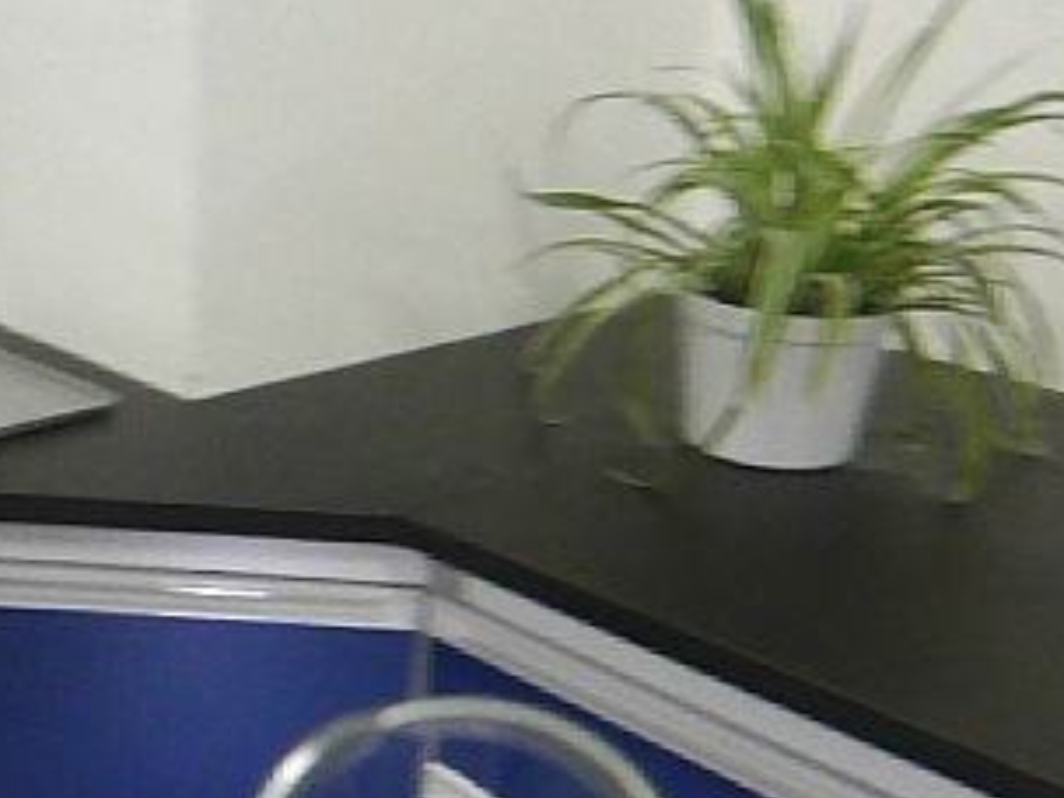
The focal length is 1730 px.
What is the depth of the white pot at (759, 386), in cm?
133.6
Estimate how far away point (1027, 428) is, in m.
1.44
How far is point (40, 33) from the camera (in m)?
1.43
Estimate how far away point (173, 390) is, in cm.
143.1
